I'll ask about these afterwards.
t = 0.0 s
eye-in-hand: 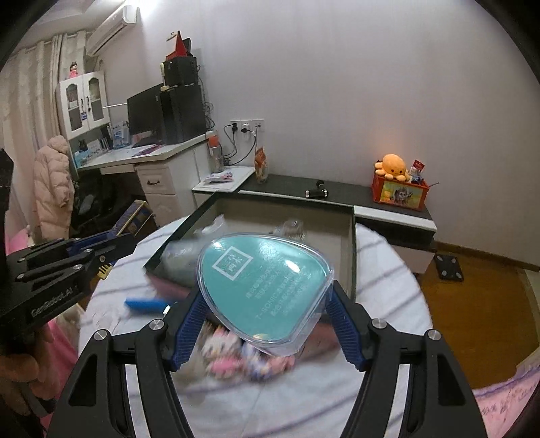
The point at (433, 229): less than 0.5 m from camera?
no
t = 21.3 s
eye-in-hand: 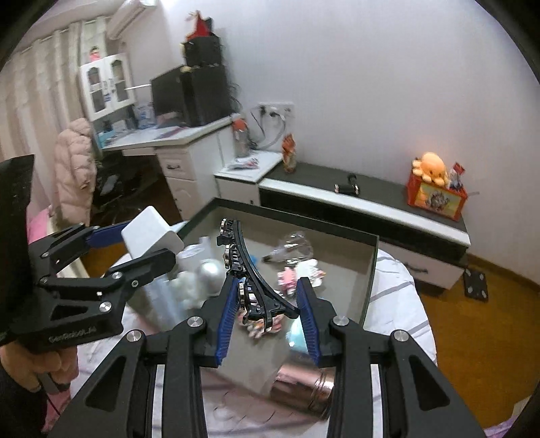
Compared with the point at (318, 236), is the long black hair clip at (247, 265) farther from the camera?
no
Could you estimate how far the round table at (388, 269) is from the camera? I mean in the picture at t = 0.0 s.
0.292 m
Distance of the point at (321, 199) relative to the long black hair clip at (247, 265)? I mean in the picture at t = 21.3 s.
0.884 m
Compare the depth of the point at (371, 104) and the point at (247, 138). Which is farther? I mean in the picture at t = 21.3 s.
the point at (247, 138)
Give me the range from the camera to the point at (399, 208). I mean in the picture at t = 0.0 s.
1.000 m
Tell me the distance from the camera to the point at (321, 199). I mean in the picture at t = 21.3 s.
0.953 m
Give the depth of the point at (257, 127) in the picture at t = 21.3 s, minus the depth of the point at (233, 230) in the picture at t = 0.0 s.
0.866 m
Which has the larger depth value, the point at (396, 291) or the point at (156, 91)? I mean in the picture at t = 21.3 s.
the point at (156, 91)
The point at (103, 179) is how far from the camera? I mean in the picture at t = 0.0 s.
1.455 m
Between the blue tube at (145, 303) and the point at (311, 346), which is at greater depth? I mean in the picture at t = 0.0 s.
the blue tube at (145, 303)
